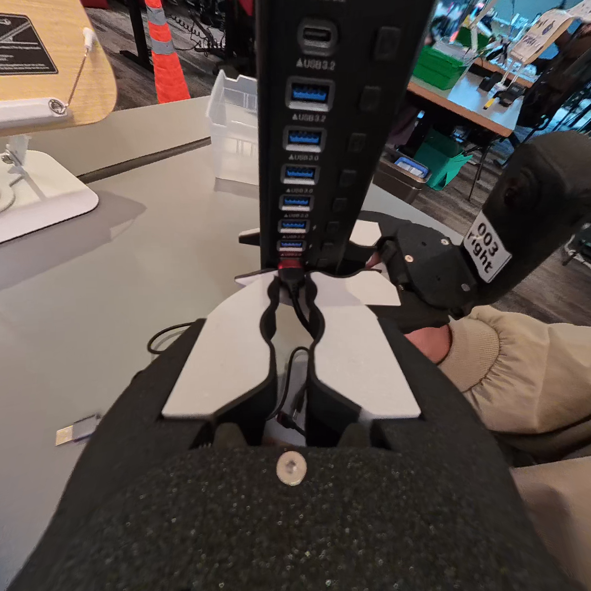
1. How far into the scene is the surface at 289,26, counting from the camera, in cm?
6.7 centimetres.
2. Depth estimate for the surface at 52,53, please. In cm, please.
23.8 centimetres.
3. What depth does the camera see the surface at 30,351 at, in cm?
23.1 centimetres.
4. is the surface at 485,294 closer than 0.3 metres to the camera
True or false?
True.
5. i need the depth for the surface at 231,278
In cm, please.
33.1 centimetres.
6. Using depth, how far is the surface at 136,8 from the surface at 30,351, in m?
2.937 metres.
